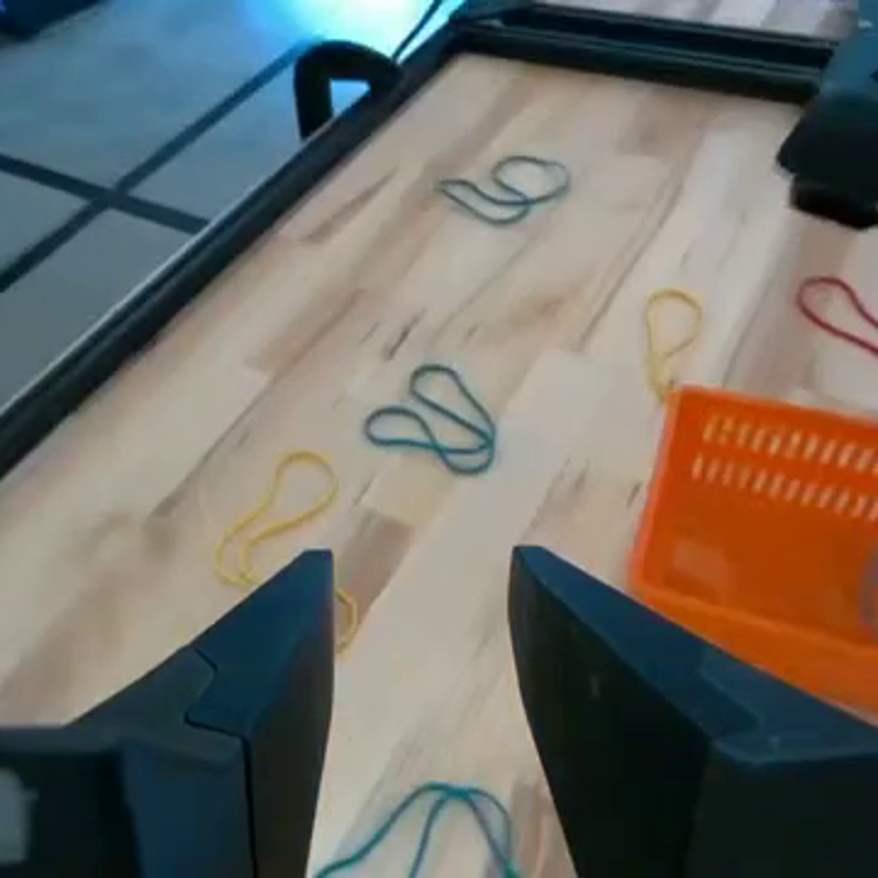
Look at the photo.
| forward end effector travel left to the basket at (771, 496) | 24.6 cm. |
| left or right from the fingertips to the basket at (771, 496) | Right. |
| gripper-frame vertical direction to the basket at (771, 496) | Down. |
